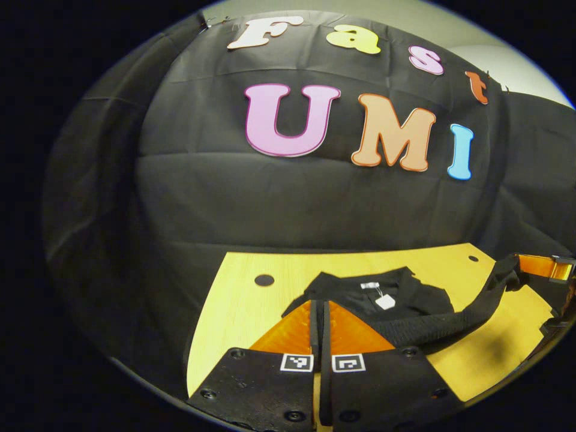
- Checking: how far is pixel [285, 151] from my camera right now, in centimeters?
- ~56.7 cm.
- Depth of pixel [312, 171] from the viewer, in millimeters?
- ~588 mm.
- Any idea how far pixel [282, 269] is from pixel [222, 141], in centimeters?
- ~48.3 cm.
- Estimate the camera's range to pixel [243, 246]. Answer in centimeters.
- ~68.0 cm.
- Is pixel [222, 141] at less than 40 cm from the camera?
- No.
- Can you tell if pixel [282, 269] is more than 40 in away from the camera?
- No.
